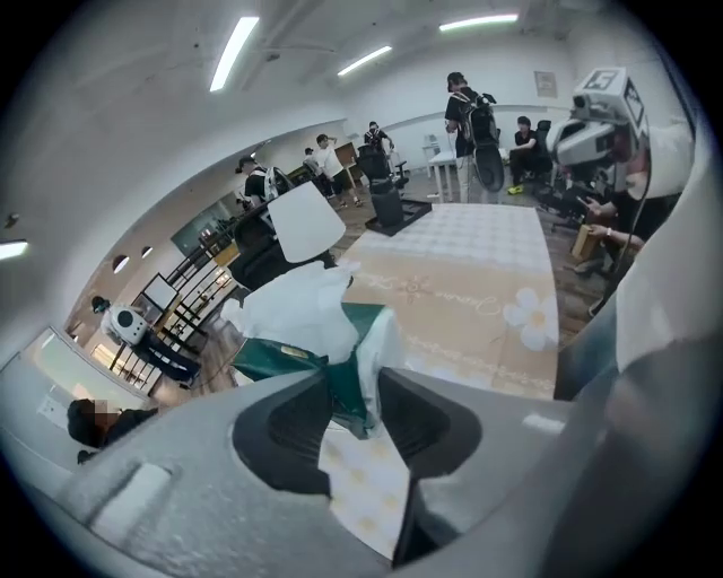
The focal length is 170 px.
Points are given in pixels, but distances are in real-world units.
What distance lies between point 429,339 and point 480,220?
595 mm

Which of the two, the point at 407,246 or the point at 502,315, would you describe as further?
the point at 407,246

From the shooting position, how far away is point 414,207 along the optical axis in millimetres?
853

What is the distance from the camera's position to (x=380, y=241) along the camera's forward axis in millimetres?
774

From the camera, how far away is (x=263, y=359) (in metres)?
0.104

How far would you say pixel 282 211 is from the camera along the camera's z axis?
1.354 ft

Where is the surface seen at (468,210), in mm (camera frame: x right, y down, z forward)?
(539, -365, 703)

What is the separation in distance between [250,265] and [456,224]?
89.2 centimetres

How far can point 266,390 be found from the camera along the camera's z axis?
0.065 meters

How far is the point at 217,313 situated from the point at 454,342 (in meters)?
3.645

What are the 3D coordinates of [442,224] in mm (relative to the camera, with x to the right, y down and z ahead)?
(381, -276, 694)

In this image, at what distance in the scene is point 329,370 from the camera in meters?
0.094

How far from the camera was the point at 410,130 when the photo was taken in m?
3.367

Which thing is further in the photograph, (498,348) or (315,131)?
(315,131)

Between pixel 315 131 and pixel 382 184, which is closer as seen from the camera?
pixel 382 184

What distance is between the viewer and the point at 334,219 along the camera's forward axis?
48.4 cm

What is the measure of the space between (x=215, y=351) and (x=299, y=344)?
2.745 meters

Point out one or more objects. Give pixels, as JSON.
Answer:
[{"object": "crumpled white tissue", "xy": [297, 306]}]
